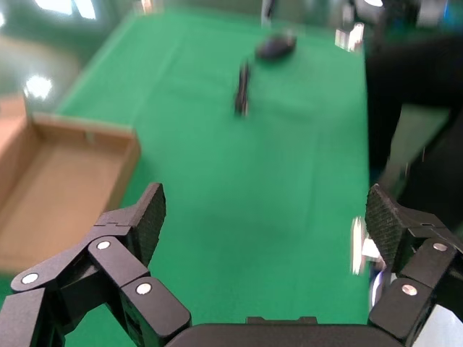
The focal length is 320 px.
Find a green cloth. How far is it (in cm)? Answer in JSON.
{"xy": [262, 173], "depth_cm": 54.0}
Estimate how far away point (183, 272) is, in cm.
43.9
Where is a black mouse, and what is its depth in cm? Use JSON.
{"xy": [278, 45], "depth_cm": 69.8}
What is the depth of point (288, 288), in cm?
43.9
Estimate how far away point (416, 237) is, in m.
0.11
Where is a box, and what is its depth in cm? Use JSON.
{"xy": [35, 171], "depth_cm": 50.3}
